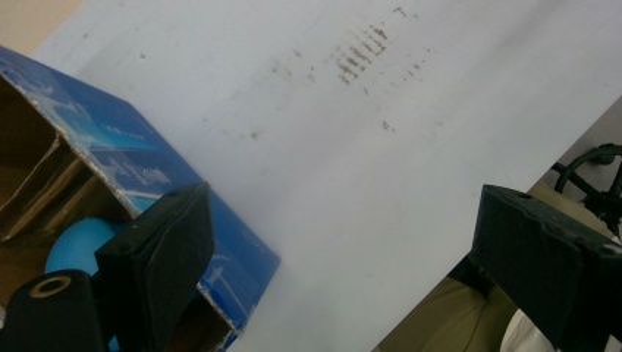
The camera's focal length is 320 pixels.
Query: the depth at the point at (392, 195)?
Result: ~34.9 centimeters.
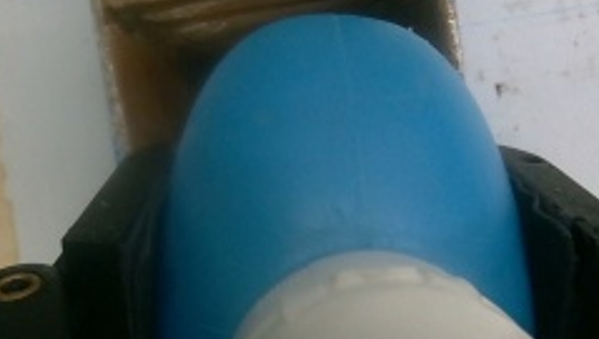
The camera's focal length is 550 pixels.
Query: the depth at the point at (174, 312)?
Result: ~7.9 centimeters.
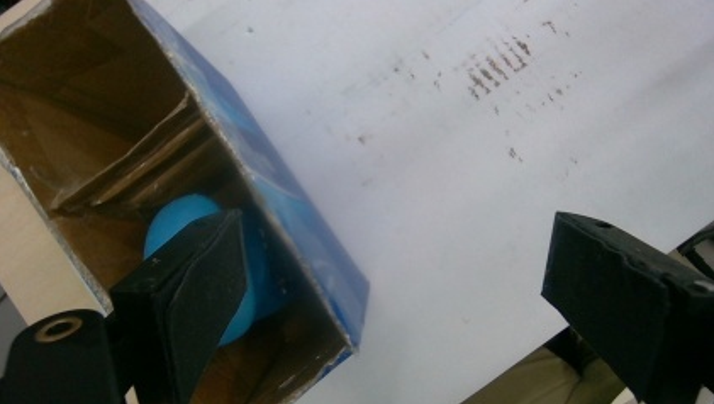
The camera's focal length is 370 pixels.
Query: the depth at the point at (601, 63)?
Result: ~35.2 centimeters.
